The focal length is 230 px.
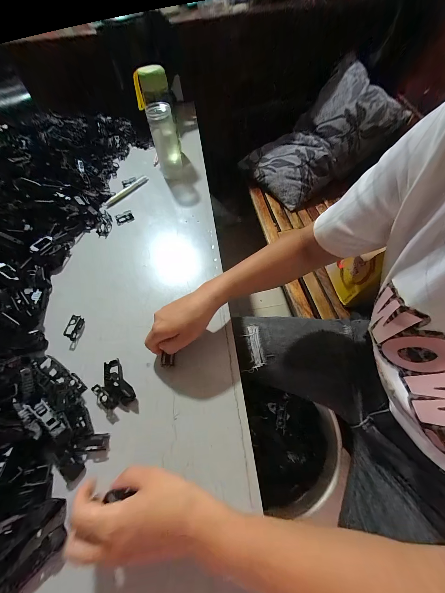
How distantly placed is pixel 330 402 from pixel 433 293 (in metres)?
0.305

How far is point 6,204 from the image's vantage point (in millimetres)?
472

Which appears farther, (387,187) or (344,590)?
(387,187)

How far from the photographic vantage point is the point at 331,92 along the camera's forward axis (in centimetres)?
84.6

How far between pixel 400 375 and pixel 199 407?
0.248m

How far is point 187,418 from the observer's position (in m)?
0.304

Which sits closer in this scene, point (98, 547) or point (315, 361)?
point (98, 547)

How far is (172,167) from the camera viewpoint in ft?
2.082

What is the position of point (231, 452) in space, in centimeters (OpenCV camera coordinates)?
(1.1, 19.2, 28.0)

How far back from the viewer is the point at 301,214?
34.27 inches

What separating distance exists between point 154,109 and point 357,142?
73.5 centimetres

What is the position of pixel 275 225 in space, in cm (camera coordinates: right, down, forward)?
(20.7, -28.0, 89.5)

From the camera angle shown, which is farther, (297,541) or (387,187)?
(387,187)

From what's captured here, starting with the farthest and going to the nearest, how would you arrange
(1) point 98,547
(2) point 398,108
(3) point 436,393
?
(2) point 398,108
(3) point 436,393
(1) point 98,547

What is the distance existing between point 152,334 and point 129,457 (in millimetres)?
153

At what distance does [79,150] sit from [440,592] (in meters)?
0.965

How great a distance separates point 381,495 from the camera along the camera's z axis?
354mm

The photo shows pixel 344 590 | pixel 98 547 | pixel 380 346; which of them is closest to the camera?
pixel 344 590

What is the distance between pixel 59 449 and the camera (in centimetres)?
27.7

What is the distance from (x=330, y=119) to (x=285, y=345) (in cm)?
90.2

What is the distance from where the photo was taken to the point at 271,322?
1.617ft

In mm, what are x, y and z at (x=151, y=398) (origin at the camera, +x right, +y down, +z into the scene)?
(-98, 143, 316)

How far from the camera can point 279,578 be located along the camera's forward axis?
177 mm
